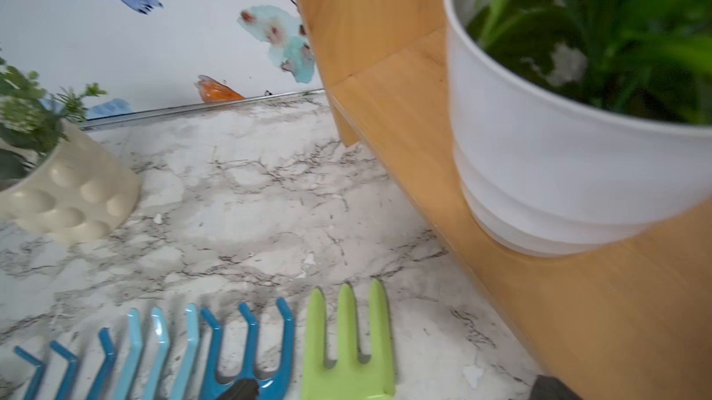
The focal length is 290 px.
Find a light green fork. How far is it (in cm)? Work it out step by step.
Location: (349, 386)
Edges: (302, 386), (394, 386)
Apparent size = 394 - 302 = 92 px
Actual size ~ 6.9 cm
Distance = focal length * actual size / apparent size = 290 * 6.9 / 92 = 21.8 cm
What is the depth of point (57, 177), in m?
0.252
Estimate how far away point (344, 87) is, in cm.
26.2
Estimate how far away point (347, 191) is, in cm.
30.5
